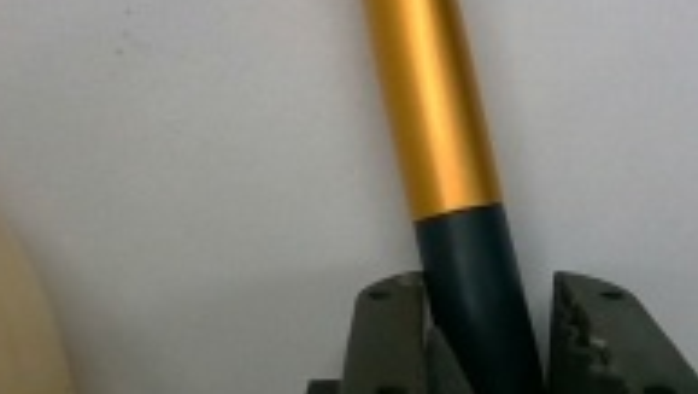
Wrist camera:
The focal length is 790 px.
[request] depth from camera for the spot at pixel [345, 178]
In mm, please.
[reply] 116 millimeters
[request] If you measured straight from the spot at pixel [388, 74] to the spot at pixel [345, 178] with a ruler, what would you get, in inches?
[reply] 1.1 inches
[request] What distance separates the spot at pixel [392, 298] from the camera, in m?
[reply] 0.087 meters
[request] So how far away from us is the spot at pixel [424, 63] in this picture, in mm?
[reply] 91 millimeters
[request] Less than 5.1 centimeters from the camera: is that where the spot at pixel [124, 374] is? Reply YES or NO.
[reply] NO
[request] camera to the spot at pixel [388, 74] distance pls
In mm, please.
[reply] 93 millimeters
